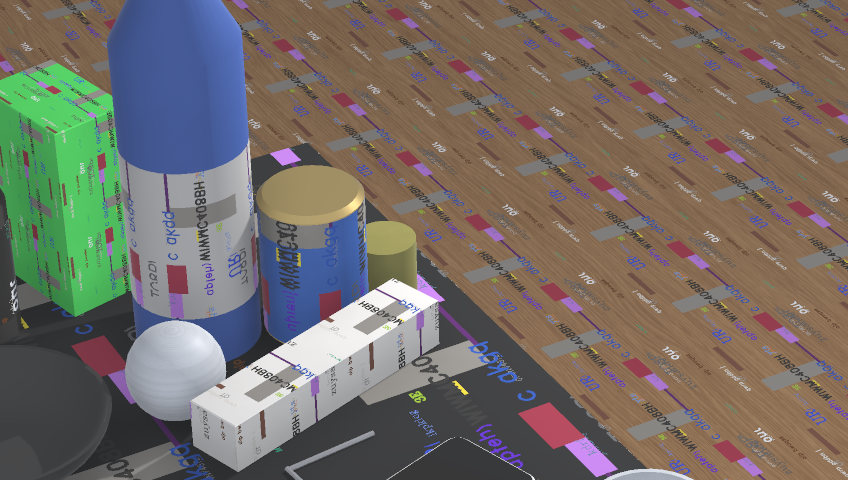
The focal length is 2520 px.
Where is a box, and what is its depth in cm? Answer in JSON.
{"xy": [314, 374], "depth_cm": 165.9}
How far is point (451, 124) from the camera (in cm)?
321.1
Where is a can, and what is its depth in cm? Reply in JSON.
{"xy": [310, 247], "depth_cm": 169.7}
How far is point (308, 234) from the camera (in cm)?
169.2
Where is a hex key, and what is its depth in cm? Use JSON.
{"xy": [325, 454], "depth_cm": 164.5}
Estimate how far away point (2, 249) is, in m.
1.730
